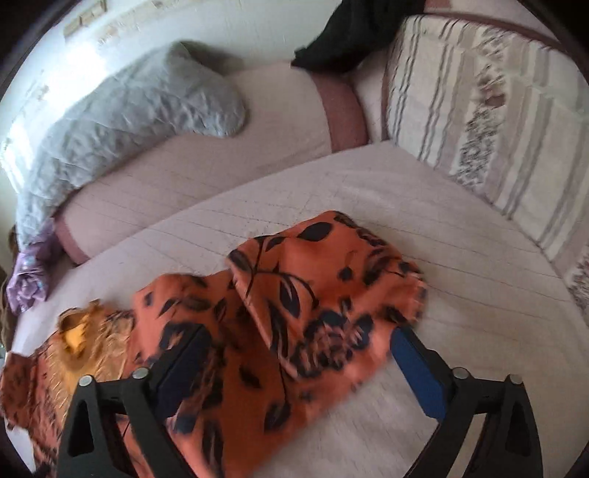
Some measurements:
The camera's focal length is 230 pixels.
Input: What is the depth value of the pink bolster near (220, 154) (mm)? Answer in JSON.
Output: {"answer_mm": 372}
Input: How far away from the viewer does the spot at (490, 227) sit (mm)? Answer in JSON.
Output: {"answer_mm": 227}
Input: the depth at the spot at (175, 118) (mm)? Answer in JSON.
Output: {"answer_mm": 289}
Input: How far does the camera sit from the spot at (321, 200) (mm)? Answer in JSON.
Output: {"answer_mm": 309}
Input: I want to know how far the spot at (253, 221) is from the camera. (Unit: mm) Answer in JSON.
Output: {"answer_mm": 305}
